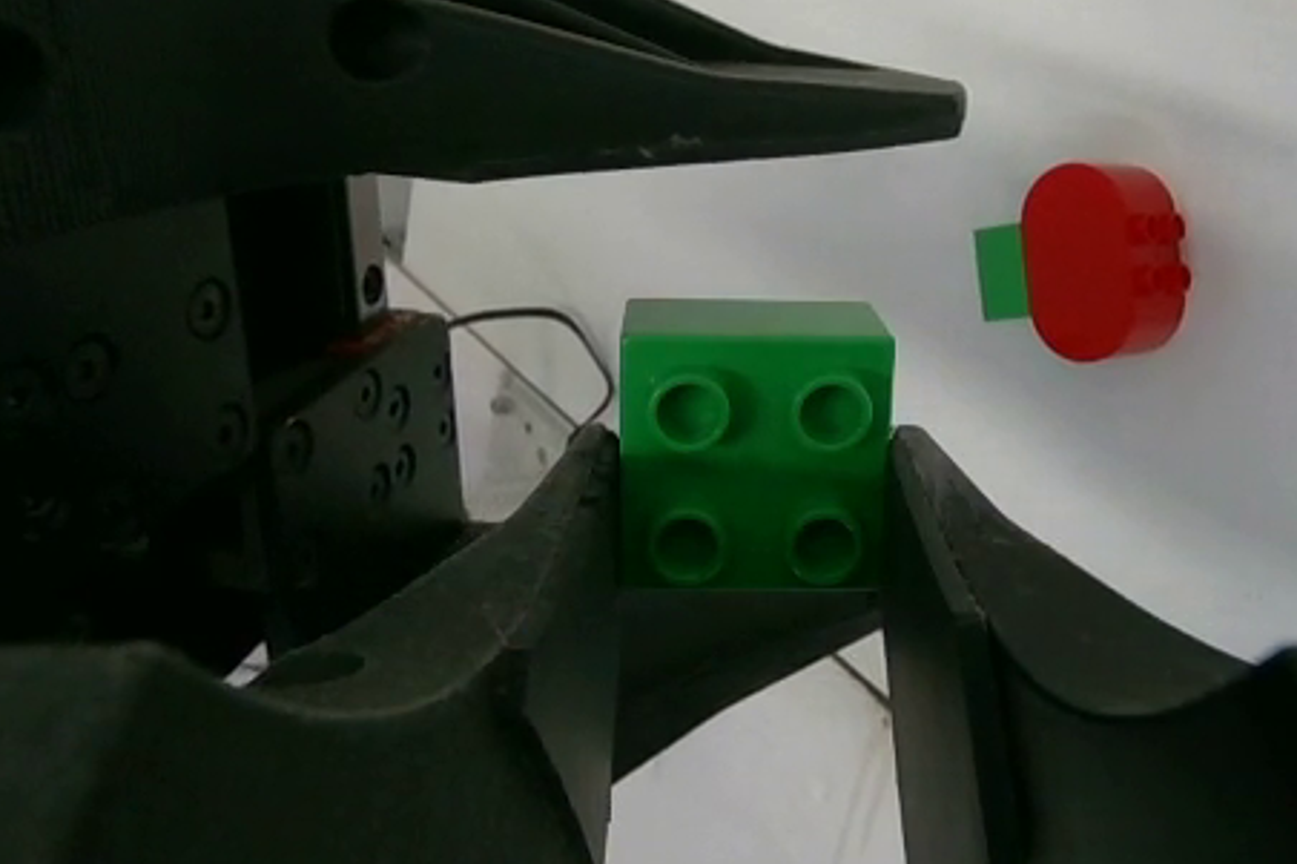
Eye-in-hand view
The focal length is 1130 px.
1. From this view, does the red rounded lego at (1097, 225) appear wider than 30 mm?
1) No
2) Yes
2
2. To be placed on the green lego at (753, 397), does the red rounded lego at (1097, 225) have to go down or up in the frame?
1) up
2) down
2
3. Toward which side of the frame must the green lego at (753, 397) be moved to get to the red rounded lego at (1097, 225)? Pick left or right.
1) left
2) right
2
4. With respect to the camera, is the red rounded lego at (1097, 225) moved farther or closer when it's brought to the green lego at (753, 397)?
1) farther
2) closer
2
